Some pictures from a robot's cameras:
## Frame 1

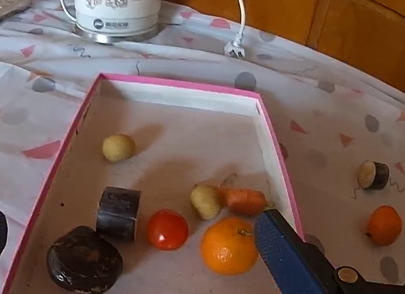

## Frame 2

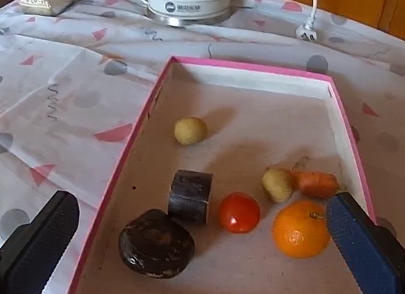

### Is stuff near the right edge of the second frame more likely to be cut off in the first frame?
no

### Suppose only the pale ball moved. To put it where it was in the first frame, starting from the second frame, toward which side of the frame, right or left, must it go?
left

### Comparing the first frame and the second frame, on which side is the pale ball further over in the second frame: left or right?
right

